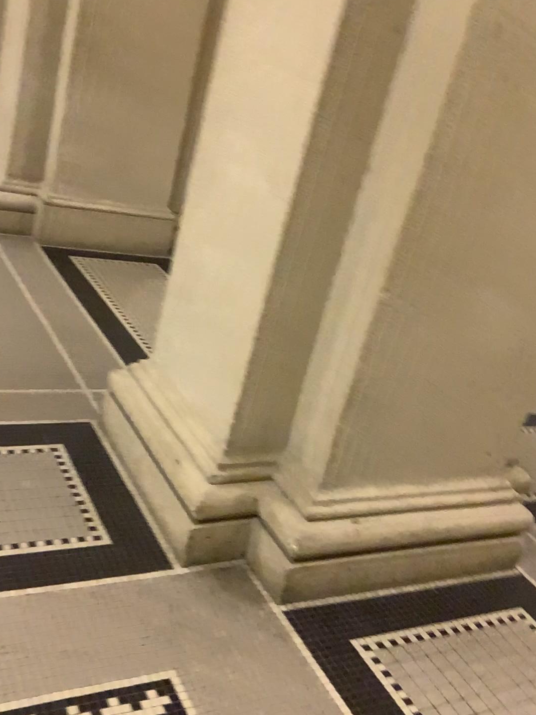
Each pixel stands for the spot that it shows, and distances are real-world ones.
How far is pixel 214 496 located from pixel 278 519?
0.17 meters

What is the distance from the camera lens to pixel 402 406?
6.57ft

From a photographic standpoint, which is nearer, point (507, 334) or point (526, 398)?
point (507, 334)

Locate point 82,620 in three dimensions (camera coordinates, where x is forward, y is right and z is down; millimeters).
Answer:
(1735, -399, 566)

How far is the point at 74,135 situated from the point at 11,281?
3.05ft

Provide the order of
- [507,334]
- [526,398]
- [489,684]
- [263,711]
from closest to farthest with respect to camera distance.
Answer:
[263,711], [489,684], [507,334], [526,398]

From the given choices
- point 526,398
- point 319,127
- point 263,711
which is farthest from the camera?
point 526,398

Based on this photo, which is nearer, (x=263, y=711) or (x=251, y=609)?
(x=263, y=711)

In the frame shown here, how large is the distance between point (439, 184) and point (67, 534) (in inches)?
47.8

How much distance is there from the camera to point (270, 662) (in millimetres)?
1773

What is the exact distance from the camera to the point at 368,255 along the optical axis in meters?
1.82

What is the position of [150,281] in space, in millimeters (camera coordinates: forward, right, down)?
(3931, -580, -372)

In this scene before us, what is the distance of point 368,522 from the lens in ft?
6.71

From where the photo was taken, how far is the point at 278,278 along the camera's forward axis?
1.86 meters

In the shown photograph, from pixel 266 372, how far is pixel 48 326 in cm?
143

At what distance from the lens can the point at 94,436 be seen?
244cm

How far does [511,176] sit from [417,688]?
1173 millimetres

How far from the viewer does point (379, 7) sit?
66.2 inches

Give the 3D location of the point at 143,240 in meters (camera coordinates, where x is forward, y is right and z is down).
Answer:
(4.27, -0.67, -0.63)

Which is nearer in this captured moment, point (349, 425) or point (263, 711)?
point (263, 711)

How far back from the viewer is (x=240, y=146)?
1966mm

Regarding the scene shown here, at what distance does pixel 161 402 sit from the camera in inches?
88.9

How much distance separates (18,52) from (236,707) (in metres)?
3.37
